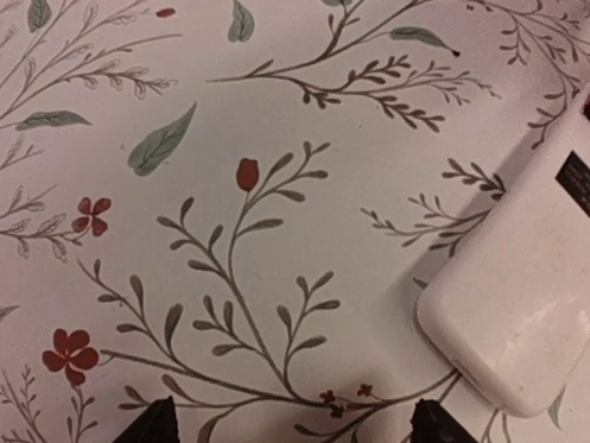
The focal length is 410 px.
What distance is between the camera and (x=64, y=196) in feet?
0.410

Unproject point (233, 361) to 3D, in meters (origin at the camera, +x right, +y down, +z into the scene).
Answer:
(-0.018, 0.041, 0.113)

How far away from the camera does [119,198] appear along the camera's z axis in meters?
0.125

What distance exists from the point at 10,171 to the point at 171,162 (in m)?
0.067

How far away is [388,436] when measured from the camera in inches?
4.22

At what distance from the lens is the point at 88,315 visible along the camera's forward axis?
11.4 cm

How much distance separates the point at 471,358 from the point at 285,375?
5.3 centimetres

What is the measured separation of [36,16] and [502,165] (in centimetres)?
21.6

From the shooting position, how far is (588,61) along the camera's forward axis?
0.154m

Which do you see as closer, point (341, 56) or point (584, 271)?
point (584, 271)

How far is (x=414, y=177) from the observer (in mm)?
131

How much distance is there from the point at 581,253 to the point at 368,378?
7.8cm

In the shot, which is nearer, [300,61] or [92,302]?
[92,302]

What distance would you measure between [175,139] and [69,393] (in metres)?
0.091

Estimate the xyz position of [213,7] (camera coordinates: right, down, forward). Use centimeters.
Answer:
(-3.4, -8.9, 15.0)

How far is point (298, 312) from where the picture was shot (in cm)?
11.7

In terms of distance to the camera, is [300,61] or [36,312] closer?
[36,312]

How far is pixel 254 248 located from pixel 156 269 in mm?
31

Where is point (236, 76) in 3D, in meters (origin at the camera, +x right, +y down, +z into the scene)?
(-0.021, -0.053, 0.140)

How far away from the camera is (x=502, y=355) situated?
0.098m

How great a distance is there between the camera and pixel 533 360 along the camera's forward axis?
98mm
